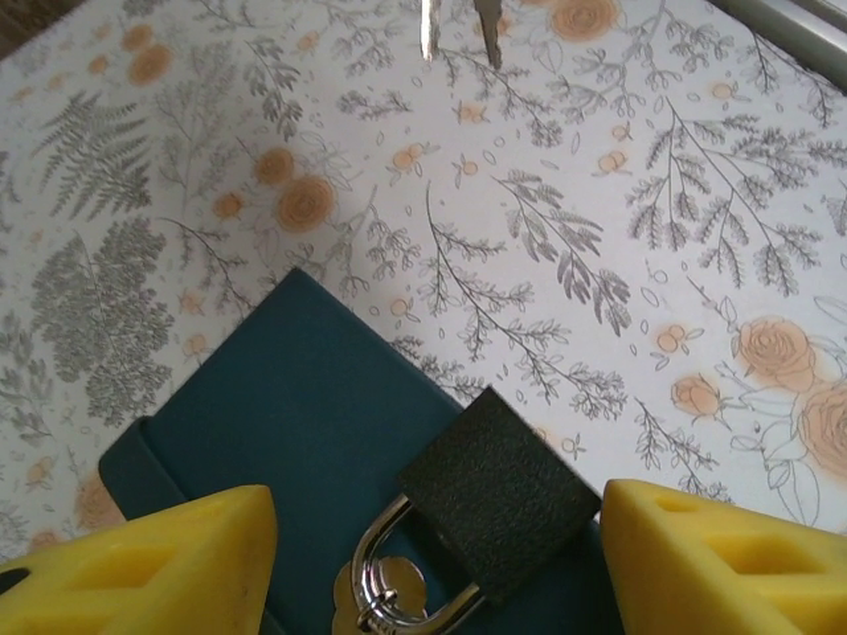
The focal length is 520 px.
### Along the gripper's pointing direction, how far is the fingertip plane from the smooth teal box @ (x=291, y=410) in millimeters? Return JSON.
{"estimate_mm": 36}

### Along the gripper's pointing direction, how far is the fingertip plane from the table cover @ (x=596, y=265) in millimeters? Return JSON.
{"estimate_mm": 168}

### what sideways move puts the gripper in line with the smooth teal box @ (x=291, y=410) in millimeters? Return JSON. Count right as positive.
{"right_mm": -36}

